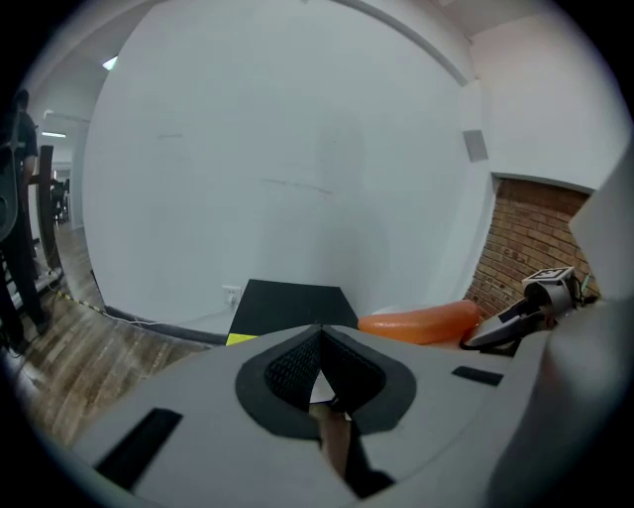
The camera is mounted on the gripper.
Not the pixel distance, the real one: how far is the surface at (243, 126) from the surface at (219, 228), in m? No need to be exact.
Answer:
0.40 m
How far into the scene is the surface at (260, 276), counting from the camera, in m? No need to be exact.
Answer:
0.63 m
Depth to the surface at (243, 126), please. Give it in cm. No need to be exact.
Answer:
42 cm
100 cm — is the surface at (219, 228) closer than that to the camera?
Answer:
Yep
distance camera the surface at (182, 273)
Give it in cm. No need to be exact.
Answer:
54 cm
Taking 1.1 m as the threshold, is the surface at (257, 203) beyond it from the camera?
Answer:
Nope
